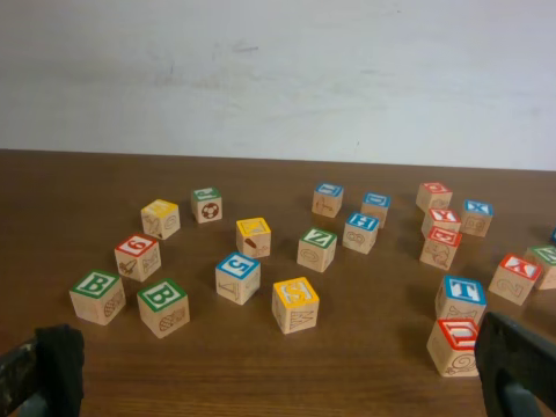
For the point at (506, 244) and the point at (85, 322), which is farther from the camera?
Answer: The point at (506, 244)
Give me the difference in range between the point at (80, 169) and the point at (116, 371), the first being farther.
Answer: 28.8 centimetres
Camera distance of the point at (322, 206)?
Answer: 47.4 centimetres
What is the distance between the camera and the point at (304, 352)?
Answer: 29.6 centimetres
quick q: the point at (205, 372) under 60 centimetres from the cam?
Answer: Yes
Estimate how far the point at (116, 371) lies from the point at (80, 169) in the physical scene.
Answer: 38.3 centimetres
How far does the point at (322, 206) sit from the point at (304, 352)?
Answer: 21.5 centimetres
